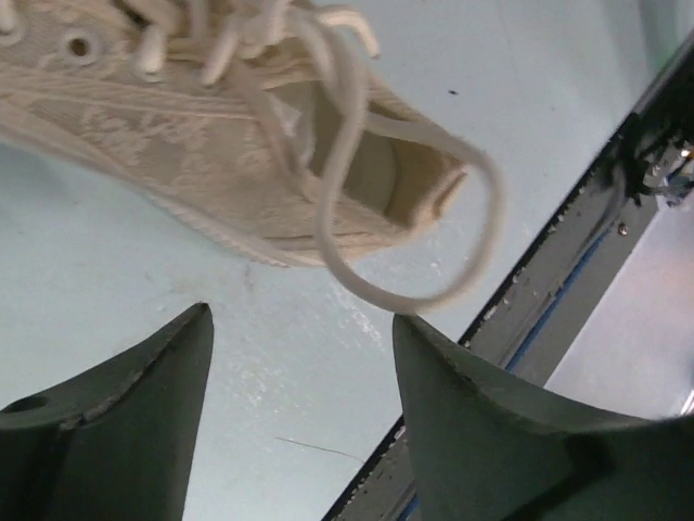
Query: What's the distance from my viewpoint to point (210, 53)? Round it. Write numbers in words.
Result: twelve centimetres
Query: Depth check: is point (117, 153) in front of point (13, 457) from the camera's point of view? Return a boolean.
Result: false
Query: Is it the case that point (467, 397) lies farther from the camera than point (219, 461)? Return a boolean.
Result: false
